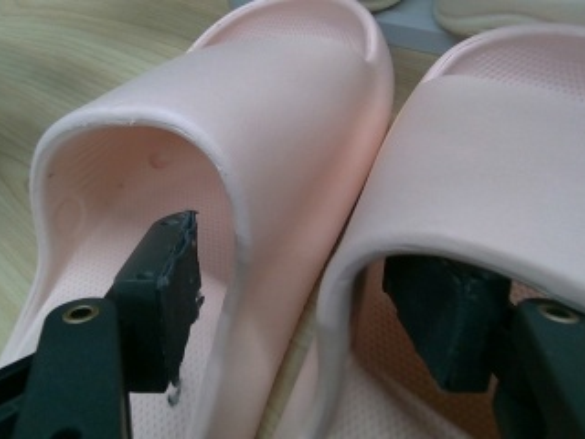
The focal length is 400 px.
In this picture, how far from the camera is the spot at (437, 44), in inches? around 7.7 inches
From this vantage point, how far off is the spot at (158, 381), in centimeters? around 7.1 centimeters
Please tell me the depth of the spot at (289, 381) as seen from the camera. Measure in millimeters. around 137 millimeters
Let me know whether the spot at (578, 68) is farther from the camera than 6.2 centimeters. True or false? true
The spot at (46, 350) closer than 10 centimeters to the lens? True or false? true
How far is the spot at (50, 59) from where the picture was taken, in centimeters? around 26.0 centimeters
